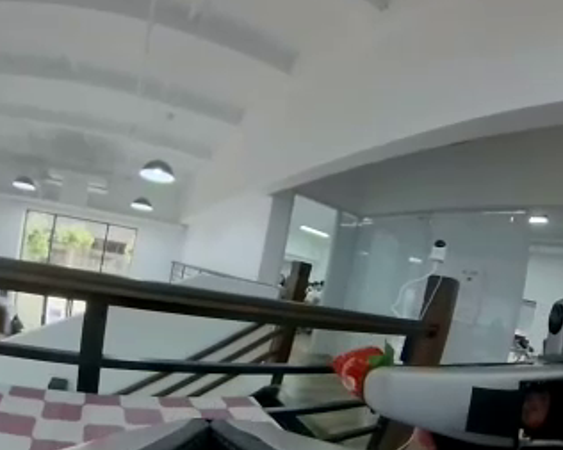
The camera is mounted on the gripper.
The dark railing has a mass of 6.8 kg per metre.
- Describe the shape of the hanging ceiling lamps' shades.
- Rounded domes
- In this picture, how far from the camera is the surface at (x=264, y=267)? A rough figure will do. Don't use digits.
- Three hundred sixty-two centimetres.
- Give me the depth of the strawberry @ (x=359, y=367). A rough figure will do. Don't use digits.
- Fourteen centimetres.
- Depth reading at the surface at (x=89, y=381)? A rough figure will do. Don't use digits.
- Forty-nine centimetres.
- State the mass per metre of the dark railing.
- The dark railing has a mass of 6.8 kg per metre.
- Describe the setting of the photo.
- It is a bright indoor space with white walls, a high ceiling and a dark railing.
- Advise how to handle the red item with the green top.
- Grip it gently so that it doesn't get squashed.
